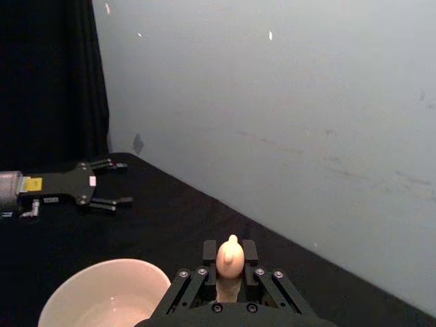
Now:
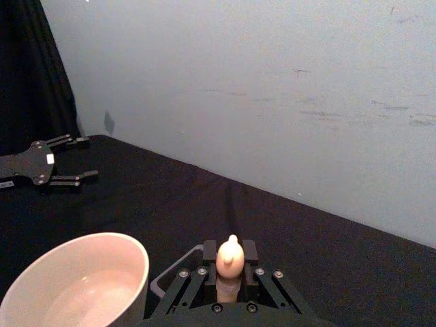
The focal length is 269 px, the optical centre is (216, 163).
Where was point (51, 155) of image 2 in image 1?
[93, 178]
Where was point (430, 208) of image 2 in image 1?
out of view
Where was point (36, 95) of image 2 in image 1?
[76, 109]
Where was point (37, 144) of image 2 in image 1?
[82, 165]
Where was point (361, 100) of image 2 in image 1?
[386, 168]
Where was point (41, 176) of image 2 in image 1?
[84, 196]
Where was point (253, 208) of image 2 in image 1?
[270, 252]
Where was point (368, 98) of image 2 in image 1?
[393, 167]
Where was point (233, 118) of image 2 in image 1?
[260, 162]
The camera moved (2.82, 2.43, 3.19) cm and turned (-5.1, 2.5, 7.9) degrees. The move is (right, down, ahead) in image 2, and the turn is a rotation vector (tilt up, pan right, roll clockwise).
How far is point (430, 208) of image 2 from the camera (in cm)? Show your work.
In image 1: out of view, so can't triangulate
Estimated depth ≈ 34.3 cm
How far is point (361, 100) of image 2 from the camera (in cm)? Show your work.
In image 1: (386, 168)
Lens distortion: small
Without the rotation = (386, 168) rotated by (5.1, -2.5, -7.9) degrees = (368, 122)
Parallax in y = 122 − 100 = 22 px
Pixels from centre = 122 − 163 = -41 px
Depth = (focal length × move down − pixels from centre × move ahead) ÷ parallax = (269 × 2.43 − (-41) × 3.19) ÷ 22 = (653.67 − (-130.79)) ÷ 22 = 784.46 ÷ 22 = 35.7 cm
